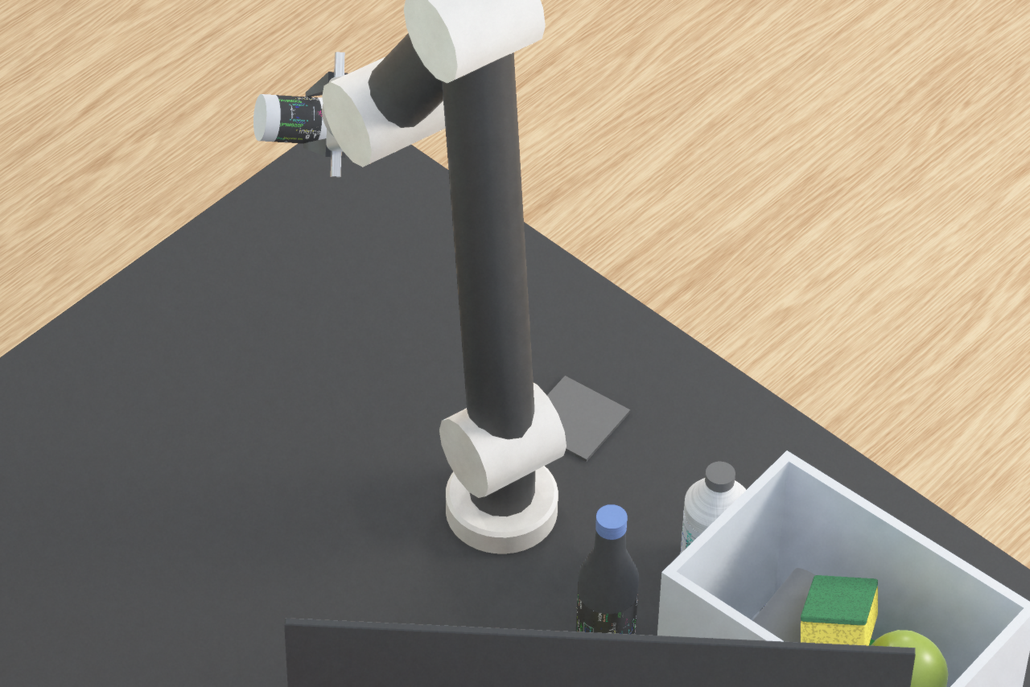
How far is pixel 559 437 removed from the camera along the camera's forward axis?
3.68m

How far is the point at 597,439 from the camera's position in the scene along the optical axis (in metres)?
3.85

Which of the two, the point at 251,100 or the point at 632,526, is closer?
the point at 632,526

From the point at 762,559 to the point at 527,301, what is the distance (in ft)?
1.18

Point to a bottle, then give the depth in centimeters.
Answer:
(288,119), 374.9 centimeters

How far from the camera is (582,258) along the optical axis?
4896 mm

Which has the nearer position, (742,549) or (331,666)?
(331,666)

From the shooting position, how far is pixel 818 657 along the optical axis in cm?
315.0

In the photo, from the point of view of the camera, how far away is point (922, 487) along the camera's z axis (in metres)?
4.64

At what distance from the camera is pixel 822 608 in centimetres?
344.5

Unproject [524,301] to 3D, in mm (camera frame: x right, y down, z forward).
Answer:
(9, -42, 3541)

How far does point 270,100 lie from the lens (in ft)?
12.30

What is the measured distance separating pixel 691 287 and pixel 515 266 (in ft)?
4.54

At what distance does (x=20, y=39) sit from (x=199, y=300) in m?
1.30

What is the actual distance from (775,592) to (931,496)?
96.0cm

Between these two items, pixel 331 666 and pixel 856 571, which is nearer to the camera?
pixel 331 666

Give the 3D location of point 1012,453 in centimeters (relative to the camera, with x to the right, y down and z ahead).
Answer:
(64.6, 14.3, 467.7)

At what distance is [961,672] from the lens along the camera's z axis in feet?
11.70
